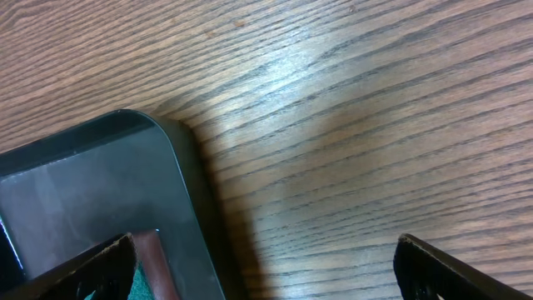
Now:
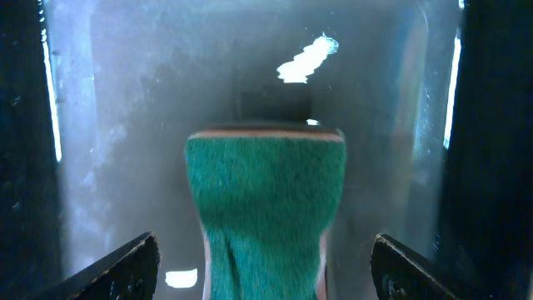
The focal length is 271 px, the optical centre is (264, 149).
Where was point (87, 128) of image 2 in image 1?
[37, 260]
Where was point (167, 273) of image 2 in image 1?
out of view
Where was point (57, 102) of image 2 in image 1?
[18, 250]
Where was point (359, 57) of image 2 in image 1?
[151, 181]
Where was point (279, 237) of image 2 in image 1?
out of view
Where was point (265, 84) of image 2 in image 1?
[111, 211]
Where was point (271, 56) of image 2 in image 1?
[108, 195]
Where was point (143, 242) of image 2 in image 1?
on the gripper
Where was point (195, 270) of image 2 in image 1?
out of view
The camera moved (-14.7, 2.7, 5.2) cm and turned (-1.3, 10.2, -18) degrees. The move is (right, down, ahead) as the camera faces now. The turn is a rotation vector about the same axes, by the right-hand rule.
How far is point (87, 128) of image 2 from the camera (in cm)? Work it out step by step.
Match in image 1: (37, 260)
Lens distortion: small
With the camera's turn undone = (37, 260) rotated by (1.3, -10.2, 18) degrees = (-88, 176)
Parallax in x = -88 - 87 = -175 px
Pixels from centre = -88 - 264 = -352 px
Depth = (focal length * move right - pixels from centre * move ahead) / parallax = (271 * (-14.7) - (-352) * 5.2) / (-175) = (-3983.7 - (-1830.4)) / (-175) = -2153.3 / (-175) = 12.3 cm
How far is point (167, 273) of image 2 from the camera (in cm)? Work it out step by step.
Match in image 1: out of view, so can't triangulate
Depth by eye ≈ 13.0 cm
